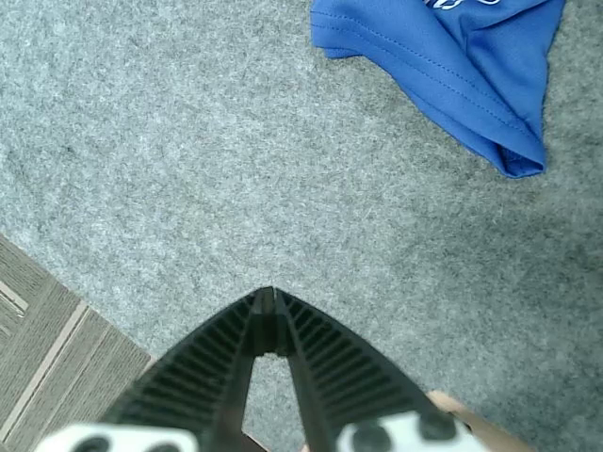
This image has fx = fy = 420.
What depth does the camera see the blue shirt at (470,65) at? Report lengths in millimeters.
202 millimeters.
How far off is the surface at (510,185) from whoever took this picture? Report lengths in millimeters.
225 millimeters.
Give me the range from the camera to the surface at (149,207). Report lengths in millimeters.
271 millimeters.
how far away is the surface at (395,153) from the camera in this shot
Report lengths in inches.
9.3 inches.
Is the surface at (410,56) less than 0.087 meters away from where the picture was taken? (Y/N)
N.
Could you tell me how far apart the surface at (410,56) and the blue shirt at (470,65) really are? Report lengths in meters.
0.029 meters.
